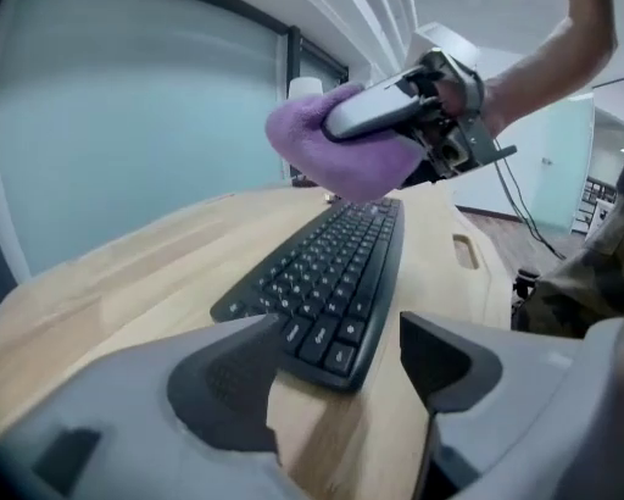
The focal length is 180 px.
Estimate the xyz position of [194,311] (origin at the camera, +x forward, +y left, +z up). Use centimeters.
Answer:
(18.3, 12.5, -6.7)

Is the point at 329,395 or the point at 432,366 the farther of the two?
the point at 329,395

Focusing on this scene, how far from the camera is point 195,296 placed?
0.664 feet

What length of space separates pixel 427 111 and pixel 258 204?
1.487 ft

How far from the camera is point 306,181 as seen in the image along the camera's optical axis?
0.645 m

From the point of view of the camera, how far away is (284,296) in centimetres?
16.7

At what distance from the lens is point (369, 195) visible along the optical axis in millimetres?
155

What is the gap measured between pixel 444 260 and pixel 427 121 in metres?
0.185

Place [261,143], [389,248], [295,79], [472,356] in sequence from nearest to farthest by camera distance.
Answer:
[472,356] < [389,248] < [295,79] < [261,143]

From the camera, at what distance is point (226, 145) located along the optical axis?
34.71 inches

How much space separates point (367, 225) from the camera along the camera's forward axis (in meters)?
0.287

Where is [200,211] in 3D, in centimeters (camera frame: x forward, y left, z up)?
(48.2, 31.4, 10.0)

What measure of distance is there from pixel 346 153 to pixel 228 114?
1.067m

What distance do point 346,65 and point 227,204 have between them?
198.9 centimetres

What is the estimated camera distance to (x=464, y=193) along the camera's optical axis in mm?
2033

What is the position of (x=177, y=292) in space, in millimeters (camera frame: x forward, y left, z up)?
(208, 166, -55)

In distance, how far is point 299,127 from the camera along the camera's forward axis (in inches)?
4.91

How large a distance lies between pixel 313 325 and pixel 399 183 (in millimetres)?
139

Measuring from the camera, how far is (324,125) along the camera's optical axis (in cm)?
12.2

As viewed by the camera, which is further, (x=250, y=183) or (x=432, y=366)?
(x=250, y=183)

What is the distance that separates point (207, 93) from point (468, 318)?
1.207m

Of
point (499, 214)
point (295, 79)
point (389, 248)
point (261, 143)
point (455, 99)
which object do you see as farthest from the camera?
point (499, 214)
